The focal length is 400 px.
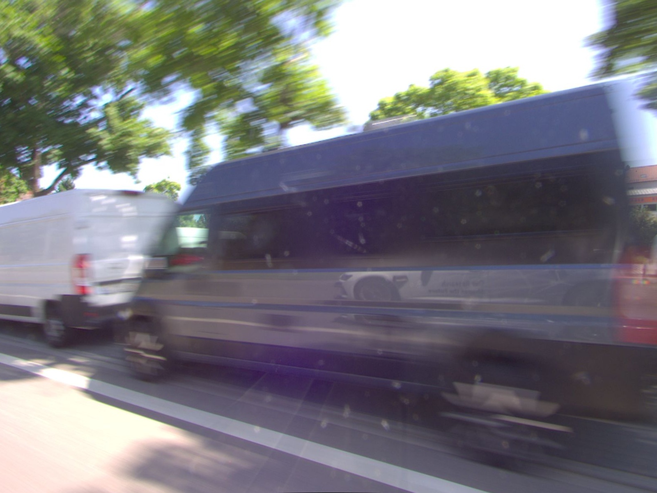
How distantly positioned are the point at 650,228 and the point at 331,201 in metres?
2.14

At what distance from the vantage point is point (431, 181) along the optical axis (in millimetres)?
3002

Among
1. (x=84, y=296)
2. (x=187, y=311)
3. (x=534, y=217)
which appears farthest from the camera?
(x=84, y=296)

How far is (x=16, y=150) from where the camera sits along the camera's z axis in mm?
12517

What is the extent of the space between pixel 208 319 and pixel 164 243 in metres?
1.20

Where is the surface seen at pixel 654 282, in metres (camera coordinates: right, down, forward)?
(1.89, 0.20, 2.34)

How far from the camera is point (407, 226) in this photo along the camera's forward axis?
121 inches

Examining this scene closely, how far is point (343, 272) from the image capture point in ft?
11.0

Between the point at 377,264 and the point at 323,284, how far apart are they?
1.74 ft

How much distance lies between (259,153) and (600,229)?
285 centimetres

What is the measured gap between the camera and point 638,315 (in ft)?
7.81

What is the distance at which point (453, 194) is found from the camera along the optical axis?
300cm

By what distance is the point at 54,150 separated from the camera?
13.4 m

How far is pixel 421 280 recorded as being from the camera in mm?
3021

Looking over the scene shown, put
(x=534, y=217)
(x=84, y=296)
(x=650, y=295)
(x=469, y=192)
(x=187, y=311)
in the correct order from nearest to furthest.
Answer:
(x=650, y=295), (x=534, y=217), (x=469, y=192), (x=187, y=311), (x=84, y=296)

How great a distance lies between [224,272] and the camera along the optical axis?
4.06m

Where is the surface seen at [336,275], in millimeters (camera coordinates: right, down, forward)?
(70, 239, 3403)

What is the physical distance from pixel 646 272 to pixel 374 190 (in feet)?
6.01

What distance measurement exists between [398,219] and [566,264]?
1170mm

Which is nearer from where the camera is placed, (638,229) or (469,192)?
(638,229)

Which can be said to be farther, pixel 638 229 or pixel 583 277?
pixel 583 277

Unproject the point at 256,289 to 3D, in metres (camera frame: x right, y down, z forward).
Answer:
(-0.69, 0.40, 3.85)

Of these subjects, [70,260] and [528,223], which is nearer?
[528,223]
